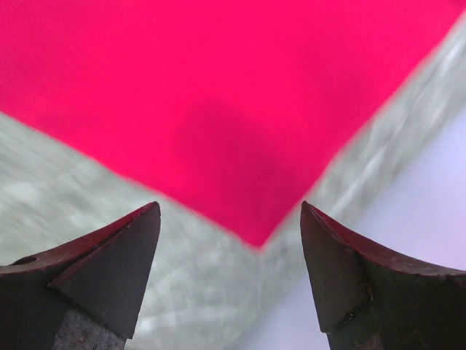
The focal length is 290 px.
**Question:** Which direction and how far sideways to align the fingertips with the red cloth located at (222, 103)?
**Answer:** In the left-right direction, the red cloth is displaced from the claw by 7 millimetres left.

